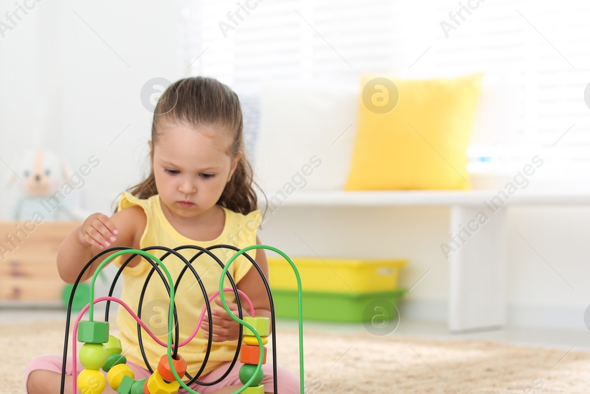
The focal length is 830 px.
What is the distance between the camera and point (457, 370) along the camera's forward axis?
5.18 ft

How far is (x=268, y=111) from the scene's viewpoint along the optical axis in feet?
9.15

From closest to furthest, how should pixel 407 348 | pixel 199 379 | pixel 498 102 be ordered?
pixel 199 379 → pixel 407 348 → pixel 498 102

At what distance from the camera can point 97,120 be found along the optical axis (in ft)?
10.7

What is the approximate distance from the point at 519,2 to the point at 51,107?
1865 millimetres

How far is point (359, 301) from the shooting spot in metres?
2.47

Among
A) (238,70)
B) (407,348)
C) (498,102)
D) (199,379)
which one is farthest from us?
(238,70)

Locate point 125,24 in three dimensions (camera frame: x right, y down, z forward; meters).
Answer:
(-0.67, -0.68, 3.23)

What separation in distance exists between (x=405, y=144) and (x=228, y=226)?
56.6 inches

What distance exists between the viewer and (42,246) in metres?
2.71

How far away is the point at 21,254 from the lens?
2722 mm

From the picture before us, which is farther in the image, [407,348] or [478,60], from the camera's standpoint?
[478,60]

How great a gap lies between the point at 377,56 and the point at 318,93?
0.79 ft

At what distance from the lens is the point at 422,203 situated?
224 centimetres

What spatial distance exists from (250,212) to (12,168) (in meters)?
1.99

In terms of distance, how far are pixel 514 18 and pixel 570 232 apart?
670mm

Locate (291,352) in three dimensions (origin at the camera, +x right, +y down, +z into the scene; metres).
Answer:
(-0.01, 0.34, 1.79)

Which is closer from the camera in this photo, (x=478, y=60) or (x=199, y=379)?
(x=199, y=379)

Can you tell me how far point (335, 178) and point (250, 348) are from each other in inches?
69.1

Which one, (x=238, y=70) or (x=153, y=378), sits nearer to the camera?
(x=153, y=378)

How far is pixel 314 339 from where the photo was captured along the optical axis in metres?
2.03

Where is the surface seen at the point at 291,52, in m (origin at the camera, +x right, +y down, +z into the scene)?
(-0.01, -0.52, 2.97)

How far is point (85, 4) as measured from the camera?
10.8 feet
